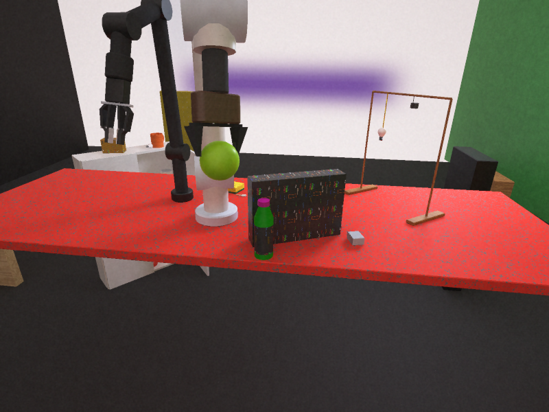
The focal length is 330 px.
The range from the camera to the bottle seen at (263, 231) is eighty-two centimetres.
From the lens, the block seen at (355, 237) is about ninety-three centimetres away.
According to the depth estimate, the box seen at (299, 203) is ninety-one centimetres from the camera.
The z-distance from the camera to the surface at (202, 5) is fifty-six centimetres.
